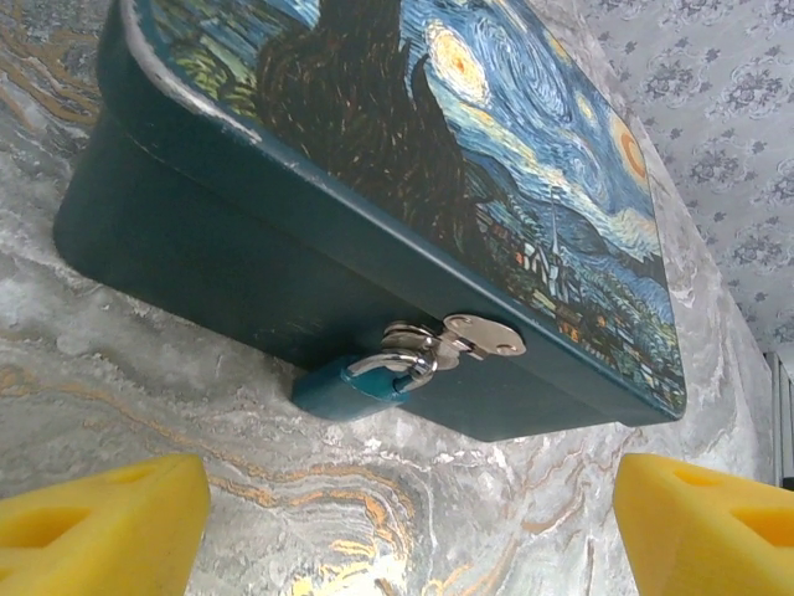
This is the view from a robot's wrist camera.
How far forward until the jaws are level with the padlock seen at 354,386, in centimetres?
4 cm
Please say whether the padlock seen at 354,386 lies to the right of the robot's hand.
nope
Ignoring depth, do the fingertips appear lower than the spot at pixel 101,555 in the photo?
nope
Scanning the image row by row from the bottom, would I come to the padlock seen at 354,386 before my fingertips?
nope
